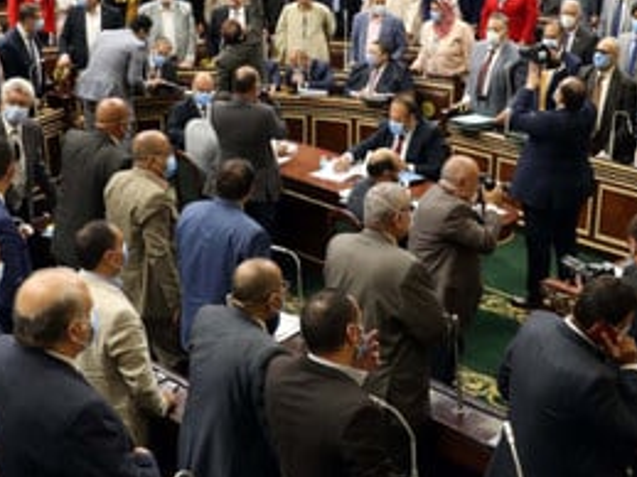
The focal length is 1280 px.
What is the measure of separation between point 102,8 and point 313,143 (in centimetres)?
235

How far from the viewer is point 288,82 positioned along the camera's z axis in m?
10.6

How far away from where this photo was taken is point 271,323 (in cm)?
464

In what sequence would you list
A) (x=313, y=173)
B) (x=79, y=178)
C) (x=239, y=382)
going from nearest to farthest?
(x=239, y=382), (x=79, y=178), (x=313, y=173)

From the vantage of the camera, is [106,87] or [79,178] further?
[106,87]

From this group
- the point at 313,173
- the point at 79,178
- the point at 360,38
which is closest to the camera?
the point at 79,178

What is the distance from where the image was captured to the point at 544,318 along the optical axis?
4.24 m

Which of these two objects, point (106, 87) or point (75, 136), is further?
point (106, 87)

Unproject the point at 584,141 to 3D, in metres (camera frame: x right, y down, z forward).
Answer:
(1.55, -0.57, 7.43)

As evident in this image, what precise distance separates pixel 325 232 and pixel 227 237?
286 centimetres

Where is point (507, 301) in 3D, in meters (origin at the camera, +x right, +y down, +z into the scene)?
(1.21, 0.40, 8.13)

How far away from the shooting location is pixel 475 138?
932 cm

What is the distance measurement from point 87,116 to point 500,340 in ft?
12.0

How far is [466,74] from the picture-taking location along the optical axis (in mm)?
10557

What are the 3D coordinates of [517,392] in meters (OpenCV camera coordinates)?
(0.67, 0.51, 4.27)

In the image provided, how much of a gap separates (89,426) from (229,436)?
79 cm

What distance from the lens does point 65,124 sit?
1003cm

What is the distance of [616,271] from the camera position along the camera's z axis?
561cm

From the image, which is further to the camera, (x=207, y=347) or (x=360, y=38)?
(x=360, y=38)

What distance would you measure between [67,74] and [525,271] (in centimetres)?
393

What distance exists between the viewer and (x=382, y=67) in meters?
9.92

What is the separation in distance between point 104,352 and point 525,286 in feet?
14.1

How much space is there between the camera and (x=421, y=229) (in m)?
6.12
